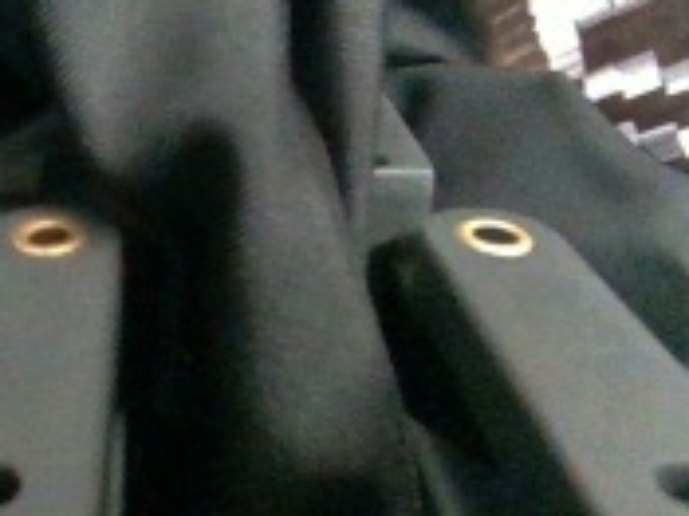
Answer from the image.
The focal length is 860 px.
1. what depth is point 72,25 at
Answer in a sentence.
In camera coordinates, point 72,25 has a depth of 0.077 m.
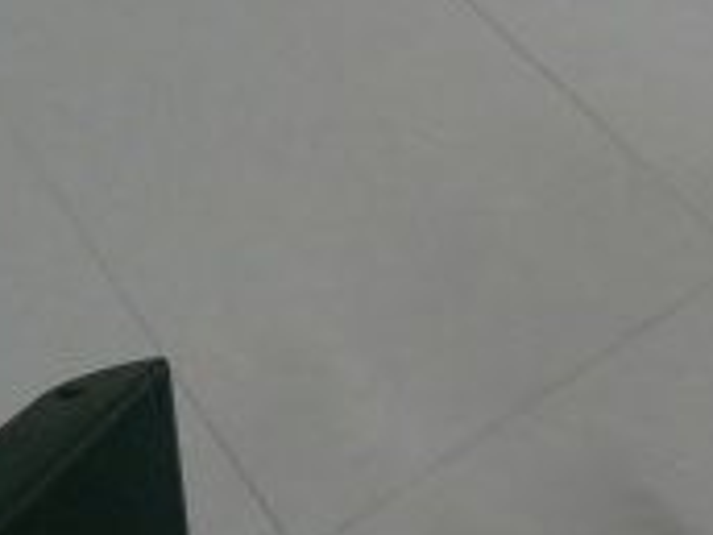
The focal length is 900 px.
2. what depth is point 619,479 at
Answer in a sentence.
In camera coordinates, point 619,479 has a depth of 0.136 m.
